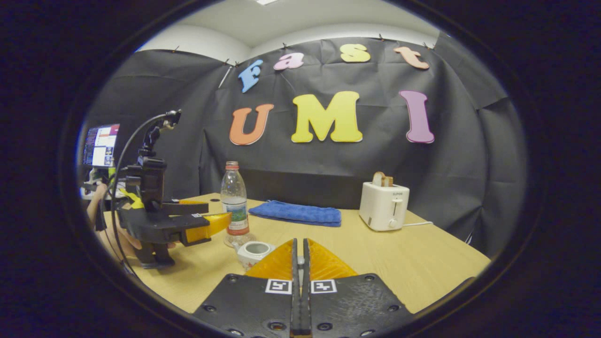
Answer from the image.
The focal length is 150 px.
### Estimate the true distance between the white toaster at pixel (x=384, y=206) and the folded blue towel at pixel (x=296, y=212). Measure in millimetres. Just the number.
326

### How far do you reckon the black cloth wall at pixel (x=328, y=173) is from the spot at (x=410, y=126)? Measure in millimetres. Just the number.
475

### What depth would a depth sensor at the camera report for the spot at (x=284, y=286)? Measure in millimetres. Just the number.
59

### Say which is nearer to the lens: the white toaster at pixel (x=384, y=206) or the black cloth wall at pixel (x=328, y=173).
white toaster

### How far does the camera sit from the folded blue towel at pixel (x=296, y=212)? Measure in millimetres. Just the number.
562

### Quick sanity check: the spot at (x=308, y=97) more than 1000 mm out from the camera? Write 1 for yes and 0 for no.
0

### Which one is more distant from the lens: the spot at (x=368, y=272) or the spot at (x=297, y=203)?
spot at (x=297, y=203)

